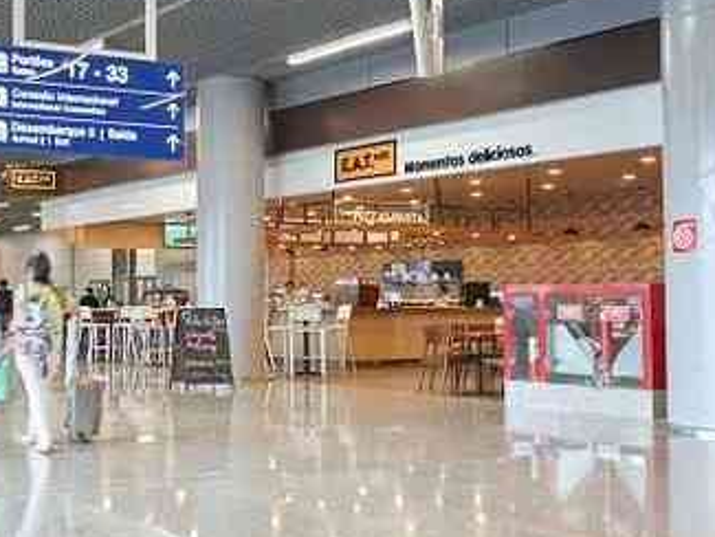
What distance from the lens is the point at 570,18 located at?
12660mm

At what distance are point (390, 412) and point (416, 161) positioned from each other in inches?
162

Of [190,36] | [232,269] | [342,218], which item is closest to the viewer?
[190,36]

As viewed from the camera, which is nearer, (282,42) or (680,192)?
(680,192)

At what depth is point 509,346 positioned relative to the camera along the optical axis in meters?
12.2

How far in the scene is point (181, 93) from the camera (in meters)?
10.0

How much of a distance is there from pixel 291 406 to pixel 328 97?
5.12m

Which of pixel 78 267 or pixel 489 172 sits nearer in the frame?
pixel 489 172

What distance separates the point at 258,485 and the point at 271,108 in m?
10.2

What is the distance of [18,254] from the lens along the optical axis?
39.9 m

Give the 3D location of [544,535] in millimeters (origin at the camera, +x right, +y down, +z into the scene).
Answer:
(827, 1207, 5582)

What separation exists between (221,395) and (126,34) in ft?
13.7

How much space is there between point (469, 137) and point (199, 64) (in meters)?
3.54

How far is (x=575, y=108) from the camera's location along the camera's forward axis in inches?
498

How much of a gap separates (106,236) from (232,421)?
1256cm

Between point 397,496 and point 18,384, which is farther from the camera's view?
point 18,384

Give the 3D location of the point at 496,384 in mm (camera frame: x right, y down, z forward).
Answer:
(1691, 1441, 15307)

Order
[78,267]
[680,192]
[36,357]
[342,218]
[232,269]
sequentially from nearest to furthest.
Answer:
[36,357], [680,192], [232,269], [342,218], [78,267]

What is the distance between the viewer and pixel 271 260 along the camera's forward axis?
70.1ft

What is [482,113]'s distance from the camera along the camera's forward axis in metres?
13.7

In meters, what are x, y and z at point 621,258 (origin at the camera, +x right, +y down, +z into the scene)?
(4.03, -0.16, 19.32)

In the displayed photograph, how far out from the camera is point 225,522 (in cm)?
568

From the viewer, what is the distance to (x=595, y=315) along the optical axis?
37.7ft
